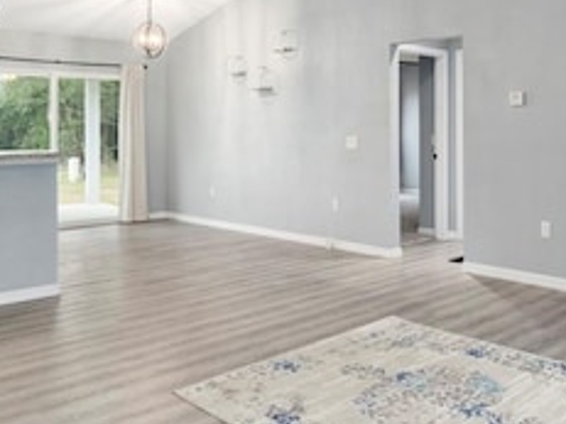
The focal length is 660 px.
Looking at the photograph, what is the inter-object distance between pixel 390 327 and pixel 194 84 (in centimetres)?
594

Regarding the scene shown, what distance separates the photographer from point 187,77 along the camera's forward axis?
9.64 metres

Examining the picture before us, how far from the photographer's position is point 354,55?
6.82 metres

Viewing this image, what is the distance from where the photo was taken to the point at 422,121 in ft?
25.8

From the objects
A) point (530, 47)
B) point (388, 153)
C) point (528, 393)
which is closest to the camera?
point (528, 393)

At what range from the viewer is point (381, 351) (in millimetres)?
4025

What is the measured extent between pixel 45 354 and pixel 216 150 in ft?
16.5

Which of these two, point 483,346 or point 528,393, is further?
point 483,346

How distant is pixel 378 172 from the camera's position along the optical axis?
6.75 metres

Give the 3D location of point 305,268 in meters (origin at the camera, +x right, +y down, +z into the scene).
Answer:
(0.27, 0.51, 6.45)

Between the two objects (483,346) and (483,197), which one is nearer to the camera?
(483,346)

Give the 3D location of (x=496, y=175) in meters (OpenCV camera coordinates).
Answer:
(1.85, -0.31, 5.48)

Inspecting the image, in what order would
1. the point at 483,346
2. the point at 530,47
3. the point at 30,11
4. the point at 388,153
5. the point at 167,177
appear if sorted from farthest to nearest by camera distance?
the point at 167,177 > the point at 30,11 > the point at 388,153 > the point at 530,47 > the point at 483,346

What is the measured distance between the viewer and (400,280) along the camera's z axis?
5.76 metres

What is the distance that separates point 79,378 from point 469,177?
11.1ft

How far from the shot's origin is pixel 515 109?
5243 millimetres

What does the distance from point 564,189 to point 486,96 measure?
3.59 ft

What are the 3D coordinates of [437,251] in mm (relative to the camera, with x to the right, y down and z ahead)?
(1671, 416, 6949)

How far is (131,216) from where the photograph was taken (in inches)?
395

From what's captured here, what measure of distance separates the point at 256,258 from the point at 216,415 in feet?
12.2

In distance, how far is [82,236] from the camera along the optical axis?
897 centimetres

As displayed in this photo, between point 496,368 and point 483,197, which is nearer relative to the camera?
point 496,368

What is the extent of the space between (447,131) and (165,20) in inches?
163
